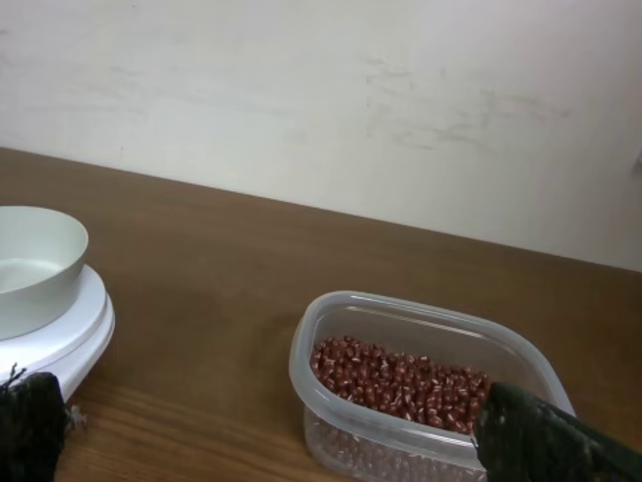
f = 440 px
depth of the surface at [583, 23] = 19.7 in
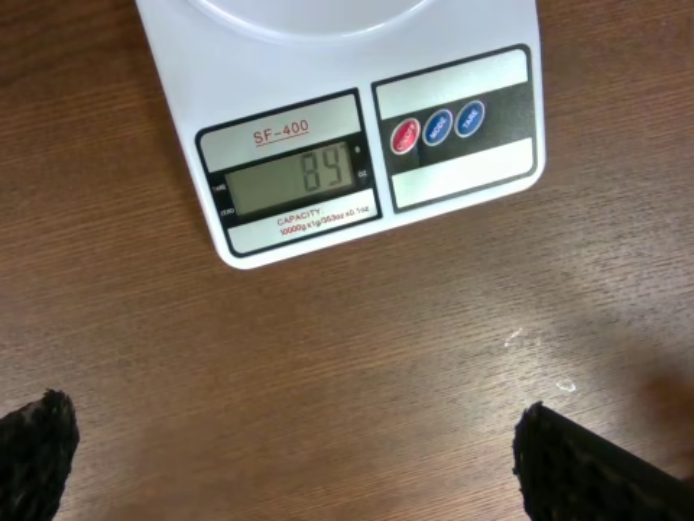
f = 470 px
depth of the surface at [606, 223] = 9.8 in
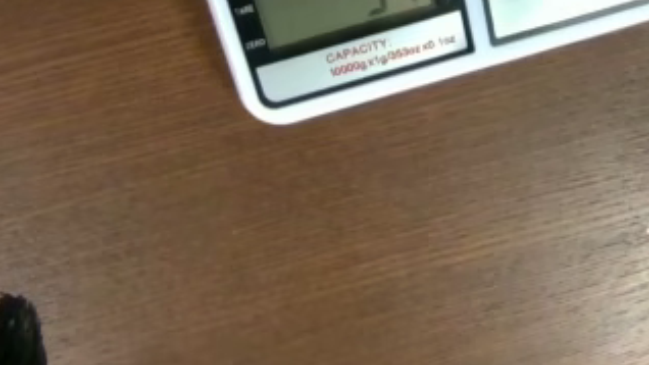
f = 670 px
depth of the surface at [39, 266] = 9.2 in
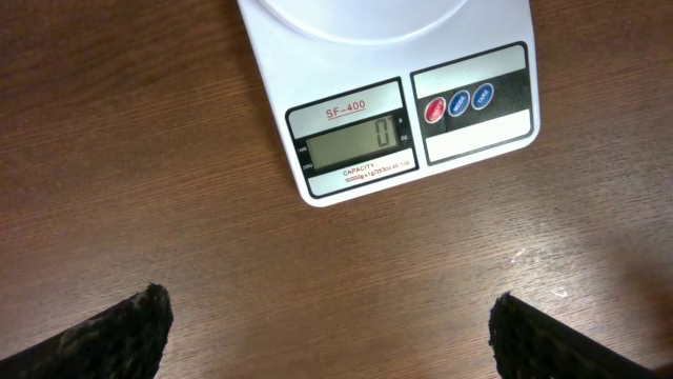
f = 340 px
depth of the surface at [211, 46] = 8.0 in
